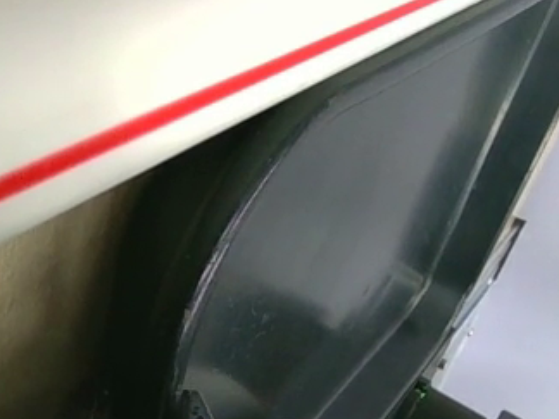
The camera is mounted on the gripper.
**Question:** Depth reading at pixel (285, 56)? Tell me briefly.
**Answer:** Roughly 9.5cm from the viewpoint.

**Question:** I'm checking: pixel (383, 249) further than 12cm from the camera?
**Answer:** yes

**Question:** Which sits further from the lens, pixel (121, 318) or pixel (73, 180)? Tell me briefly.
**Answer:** Pixel (121, 318).

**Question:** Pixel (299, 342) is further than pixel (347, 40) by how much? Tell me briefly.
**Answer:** Looks like 14.6cm.

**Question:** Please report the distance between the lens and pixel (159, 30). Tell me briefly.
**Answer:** Approximately 7.6cm.

